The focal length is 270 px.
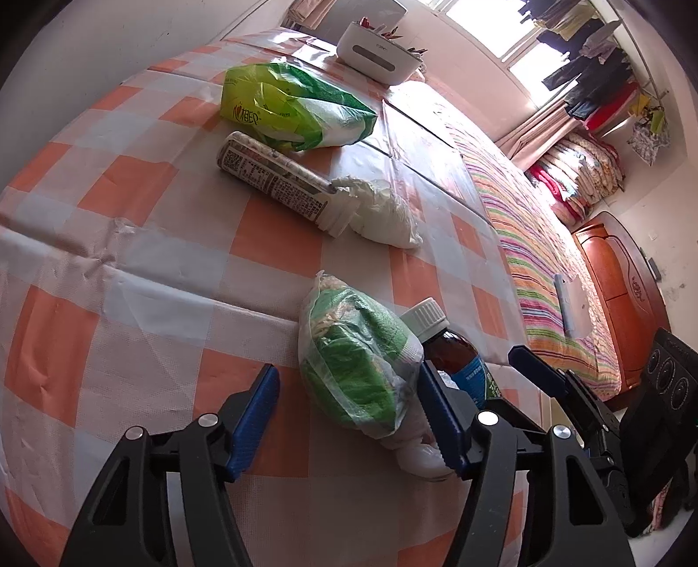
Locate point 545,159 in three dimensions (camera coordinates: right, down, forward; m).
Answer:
(2.022, -1.313, 2.025)

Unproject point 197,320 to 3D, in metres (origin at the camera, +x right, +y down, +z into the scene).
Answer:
(-0.073, 0.017, 0.115)

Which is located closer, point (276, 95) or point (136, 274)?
point (136, 274)

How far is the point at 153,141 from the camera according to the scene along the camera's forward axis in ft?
0.477

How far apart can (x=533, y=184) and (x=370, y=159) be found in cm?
271.9

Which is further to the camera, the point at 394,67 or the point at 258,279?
the point at 394,67

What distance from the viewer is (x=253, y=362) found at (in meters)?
0.121

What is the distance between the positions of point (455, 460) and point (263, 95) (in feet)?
0.825

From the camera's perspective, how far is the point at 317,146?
201mm

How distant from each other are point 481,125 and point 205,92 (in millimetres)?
2883

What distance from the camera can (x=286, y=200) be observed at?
0.168 m

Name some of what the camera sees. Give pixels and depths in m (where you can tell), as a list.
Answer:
- white organiser box (378, 54)
- printed tube (272, 178): 0.159 m
- crumpled white glove (382, 213): 0.180 m
- green packet (290, 108): 0.171 m

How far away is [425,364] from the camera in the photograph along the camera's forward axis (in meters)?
0.109

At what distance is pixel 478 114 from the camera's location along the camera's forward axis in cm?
210.7

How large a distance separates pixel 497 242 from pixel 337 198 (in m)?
0.325

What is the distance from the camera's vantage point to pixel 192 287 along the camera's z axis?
0.121 m

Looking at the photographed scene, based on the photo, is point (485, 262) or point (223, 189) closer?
point (223, 189)

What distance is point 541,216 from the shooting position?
34.93 inches
